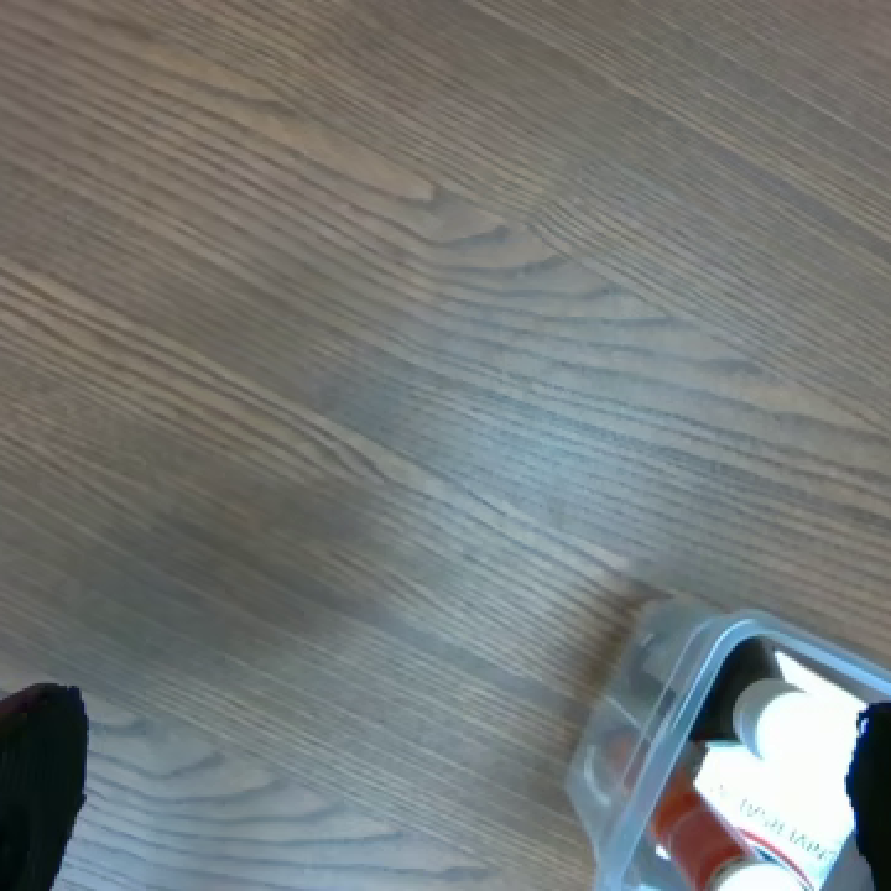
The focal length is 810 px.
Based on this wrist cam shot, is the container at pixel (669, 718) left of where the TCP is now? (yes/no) no
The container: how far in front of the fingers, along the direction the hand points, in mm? The axial distance from the jaws to the container is 156 mm.
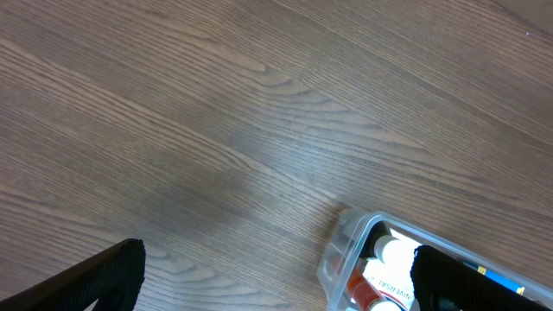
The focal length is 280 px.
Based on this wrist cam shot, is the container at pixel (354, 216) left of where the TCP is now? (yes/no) no
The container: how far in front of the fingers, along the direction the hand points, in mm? The axial distance from the jaws to the container is 250 mm.
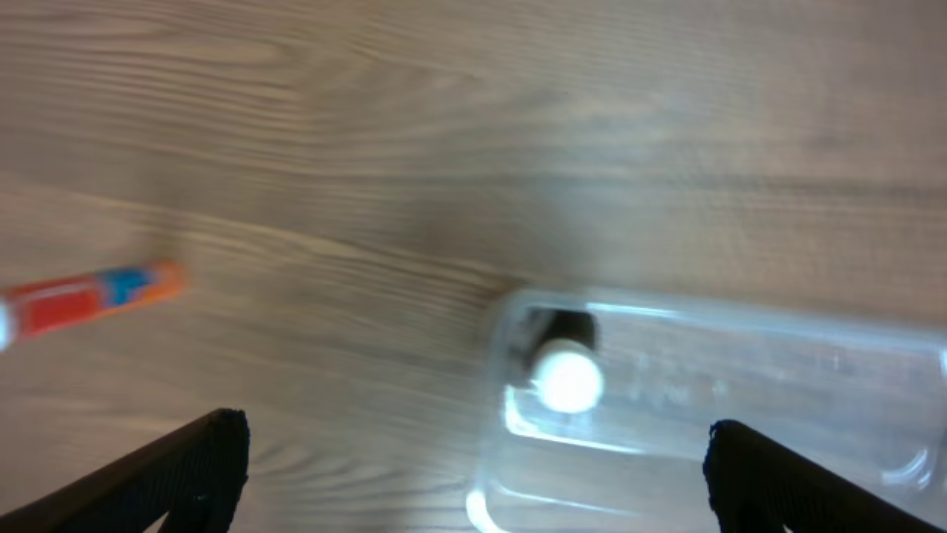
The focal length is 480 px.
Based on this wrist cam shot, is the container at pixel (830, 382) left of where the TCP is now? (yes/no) no
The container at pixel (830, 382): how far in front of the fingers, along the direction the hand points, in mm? The axial distance from the jaws to the container at pixel (830, 382) is 185 mm.
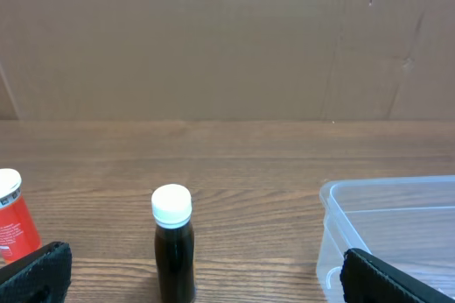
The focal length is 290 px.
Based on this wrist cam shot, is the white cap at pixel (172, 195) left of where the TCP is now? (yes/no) yes
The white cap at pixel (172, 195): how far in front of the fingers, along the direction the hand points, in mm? The axial distance from the jaws to the white cap at pixel (172, 195) is 110 mm.
